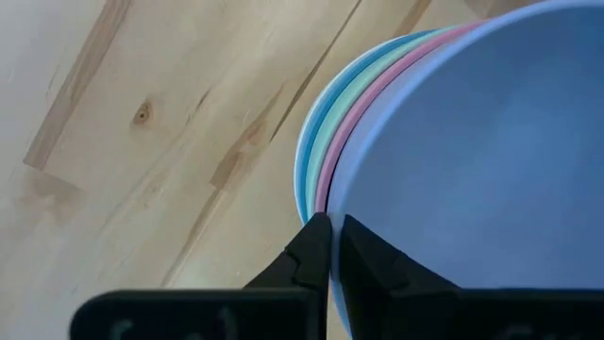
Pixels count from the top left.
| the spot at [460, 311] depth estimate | 3.5 cm |
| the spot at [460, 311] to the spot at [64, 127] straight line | 24.5 cm |
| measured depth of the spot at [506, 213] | 15.4 cm |
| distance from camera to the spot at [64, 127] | 19.9 cm |
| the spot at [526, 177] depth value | 15.0 cm |
